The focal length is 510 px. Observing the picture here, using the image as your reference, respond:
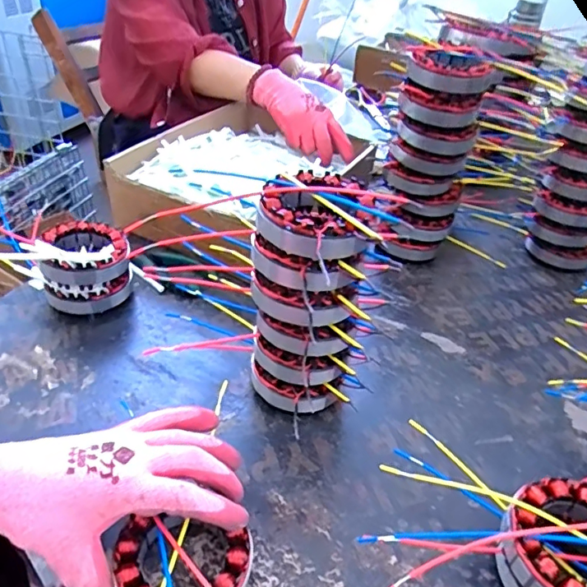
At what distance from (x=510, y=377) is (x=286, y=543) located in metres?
0.29

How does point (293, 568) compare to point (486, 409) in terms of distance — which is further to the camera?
point (486, 409)

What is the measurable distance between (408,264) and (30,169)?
98.0 centimetres

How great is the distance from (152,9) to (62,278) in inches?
21.74

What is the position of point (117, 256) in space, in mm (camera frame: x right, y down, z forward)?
(-176, -36, 509)

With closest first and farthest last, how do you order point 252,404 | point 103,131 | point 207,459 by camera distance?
1. point 207,459
2. point 252,404
3. point 103,131

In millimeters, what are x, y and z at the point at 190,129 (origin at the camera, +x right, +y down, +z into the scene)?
(-144, -229, 713)

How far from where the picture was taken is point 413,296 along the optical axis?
2.016 feet

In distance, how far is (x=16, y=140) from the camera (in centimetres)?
141.2

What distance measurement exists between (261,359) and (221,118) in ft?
1.57

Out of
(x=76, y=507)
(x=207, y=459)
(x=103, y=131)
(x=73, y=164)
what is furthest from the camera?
(x=73, y=164)

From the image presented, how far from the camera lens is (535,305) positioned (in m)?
0.62

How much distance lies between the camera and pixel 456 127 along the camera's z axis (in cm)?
54.8

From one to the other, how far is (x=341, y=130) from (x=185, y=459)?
1.755 feet

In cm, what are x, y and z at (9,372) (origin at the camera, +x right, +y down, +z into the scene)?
(-25.8, 7.1, 46.4)

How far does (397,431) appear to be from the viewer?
1.484ft

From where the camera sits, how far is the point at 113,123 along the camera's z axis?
112.1 cm

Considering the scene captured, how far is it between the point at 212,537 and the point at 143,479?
0.09m

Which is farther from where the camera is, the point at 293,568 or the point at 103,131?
the point at 103,131

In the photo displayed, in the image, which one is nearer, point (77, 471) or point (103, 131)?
point (77, 471)

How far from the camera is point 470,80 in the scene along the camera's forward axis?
0.51 metres

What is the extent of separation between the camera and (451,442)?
45.2 cm

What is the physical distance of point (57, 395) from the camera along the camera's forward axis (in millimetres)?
449
